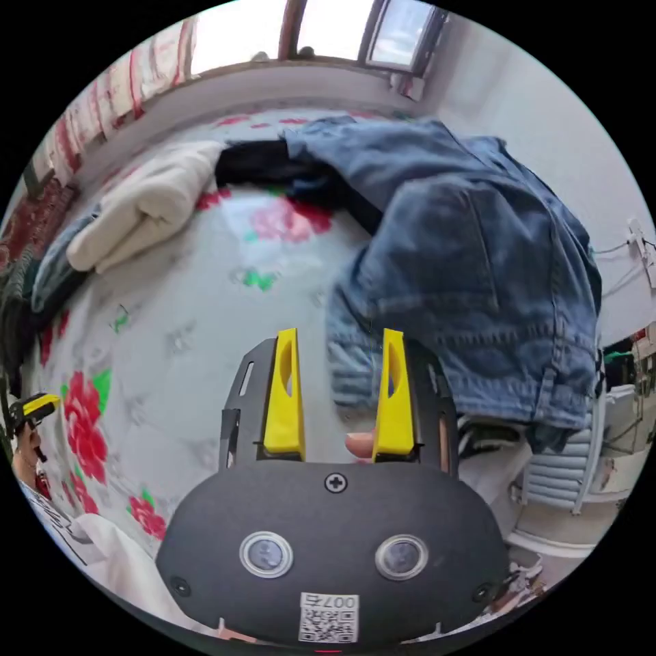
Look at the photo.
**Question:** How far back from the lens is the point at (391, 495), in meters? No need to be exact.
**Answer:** 0.04m

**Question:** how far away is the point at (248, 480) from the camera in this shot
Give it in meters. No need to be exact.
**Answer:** 0.04m

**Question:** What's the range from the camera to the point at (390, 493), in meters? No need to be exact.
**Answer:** 0.04m

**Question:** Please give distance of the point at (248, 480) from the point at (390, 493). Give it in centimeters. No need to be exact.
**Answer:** 4cm

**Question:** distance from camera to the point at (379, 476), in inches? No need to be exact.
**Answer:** 2in

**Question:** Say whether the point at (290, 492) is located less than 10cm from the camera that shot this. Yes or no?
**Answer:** Yes

